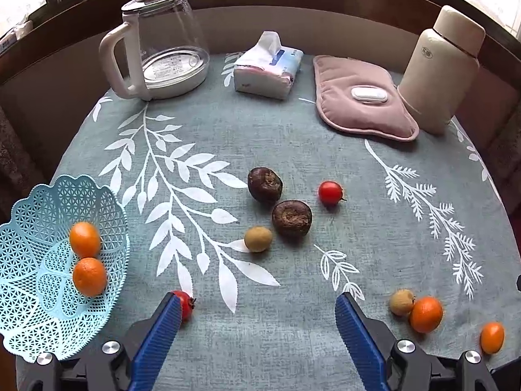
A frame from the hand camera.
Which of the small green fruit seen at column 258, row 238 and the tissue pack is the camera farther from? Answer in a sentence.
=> Depth comparison of the small green fruit seen at column 258, row 238 and the tissue pack: the farther is the tissue pack.
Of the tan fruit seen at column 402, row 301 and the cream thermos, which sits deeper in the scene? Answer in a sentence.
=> Of the tan fruit seen at column 402, row 301 and the cream thermos, the more distant from the viewpoint is the cream thermos.
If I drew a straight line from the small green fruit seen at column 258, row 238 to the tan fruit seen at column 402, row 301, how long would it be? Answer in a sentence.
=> The actual distance between the small green fruit seen at column 258, row 238 and the tan fruit seen at column 402, row 301 is close to 161 mm.
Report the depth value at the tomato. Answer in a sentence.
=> The tomato lies at roughly 219 mm from the camera.
